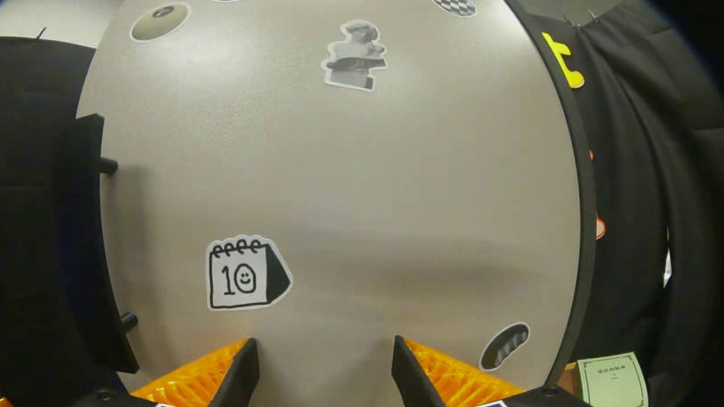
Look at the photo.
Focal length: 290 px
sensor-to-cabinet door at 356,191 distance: 14.6 cm
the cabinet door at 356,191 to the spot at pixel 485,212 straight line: 7.9 cm
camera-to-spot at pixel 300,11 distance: 14.8 cm
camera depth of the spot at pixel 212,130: 13.4 cm
